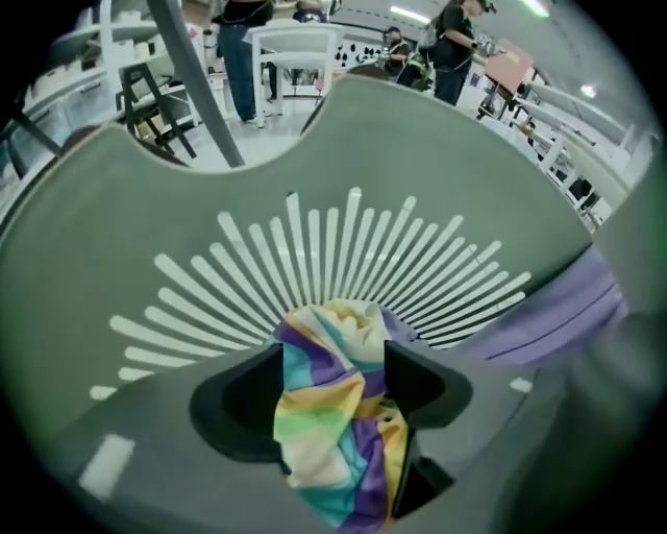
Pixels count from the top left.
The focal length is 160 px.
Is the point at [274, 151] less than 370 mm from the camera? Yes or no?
no
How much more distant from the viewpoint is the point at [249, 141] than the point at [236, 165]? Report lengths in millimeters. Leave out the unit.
548
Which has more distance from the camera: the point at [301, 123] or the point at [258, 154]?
point at [301, 123]
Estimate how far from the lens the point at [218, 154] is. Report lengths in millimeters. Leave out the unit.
644
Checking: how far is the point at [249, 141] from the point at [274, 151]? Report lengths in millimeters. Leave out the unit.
308
